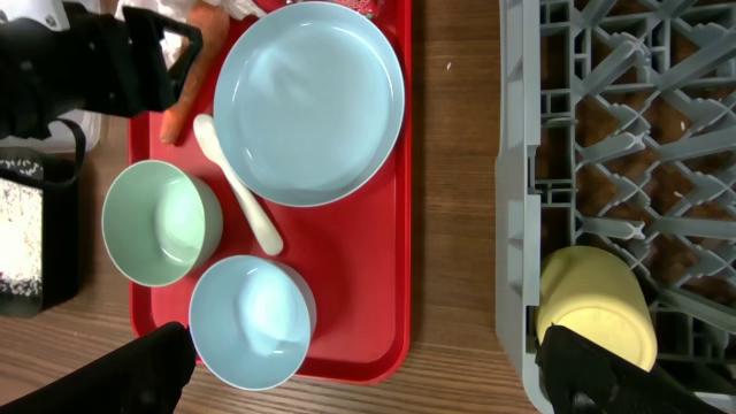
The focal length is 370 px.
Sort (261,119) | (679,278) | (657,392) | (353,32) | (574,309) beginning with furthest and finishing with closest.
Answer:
(261,119)
(353,32)
(679,278)
(574,309)
(657,392)

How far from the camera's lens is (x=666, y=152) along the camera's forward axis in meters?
0.27

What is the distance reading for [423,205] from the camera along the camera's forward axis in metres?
0.34

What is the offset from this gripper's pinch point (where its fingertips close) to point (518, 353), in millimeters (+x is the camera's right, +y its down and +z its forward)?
(96, 57, 137)

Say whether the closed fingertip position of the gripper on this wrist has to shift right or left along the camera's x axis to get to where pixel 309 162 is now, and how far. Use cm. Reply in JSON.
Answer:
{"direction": "left", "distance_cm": 5.2}

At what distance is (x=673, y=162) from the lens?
0.27 meters

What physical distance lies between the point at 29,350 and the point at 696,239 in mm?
700

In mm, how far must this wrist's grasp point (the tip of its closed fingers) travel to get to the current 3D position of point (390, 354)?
263

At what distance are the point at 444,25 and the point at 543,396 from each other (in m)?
0.29

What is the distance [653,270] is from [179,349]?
0.33m

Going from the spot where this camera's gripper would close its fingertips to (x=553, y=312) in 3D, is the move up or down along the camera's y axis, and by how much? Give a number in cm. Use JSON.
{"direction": "down", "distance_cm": 2.6}

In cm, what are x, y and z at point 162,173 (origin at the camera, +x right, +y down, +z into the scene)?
(-20.5, -3.4, 37.8)

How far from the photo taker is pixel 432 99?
33.1 cm

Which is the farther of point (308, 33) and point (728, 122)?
point (308, 33)

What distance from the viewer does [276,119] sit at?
0.36 meters

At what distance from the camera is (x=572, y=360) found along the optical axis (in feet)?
0.27

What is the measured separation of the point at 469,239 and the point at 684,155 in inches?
6.24

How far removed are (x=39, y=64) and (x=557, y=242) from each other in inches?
14.83

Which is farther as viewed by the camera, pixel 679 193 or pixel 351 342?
pixel 351 342

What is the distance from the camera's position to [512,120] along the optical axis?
0.817 feet

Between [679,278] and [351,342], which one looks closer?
[679,278]

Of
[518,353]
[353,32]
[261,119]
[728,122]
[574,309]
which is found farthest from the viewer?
[261,119]

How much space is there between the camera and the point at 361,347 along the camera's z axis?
13.72 inches

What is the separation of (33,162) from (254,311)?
291 mm

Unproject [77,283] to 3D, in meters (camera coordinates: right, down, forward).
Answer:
(-0.335, 0.090, 0.431)

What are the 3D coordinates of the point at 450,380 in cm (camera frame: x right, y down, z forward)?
(7.7, 15.5, 33.1)

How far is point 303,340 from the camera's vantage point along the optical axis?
33.7cm
